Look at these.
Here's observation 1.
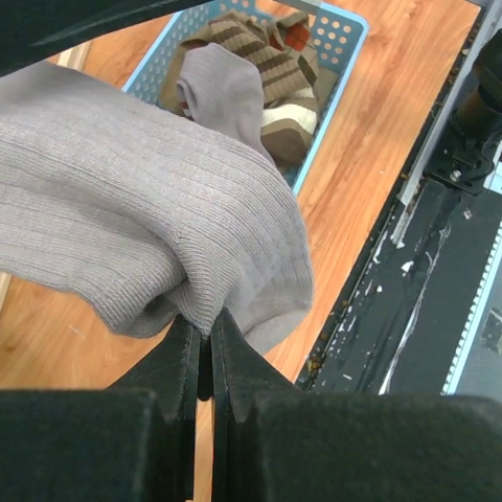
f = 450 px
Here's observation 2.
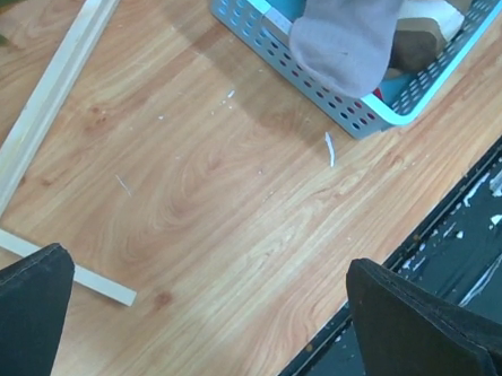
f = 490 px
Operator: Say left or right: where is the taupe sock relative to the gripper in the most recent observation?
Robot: Right.
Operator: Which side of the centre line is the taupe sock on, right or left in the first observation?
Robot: Left.
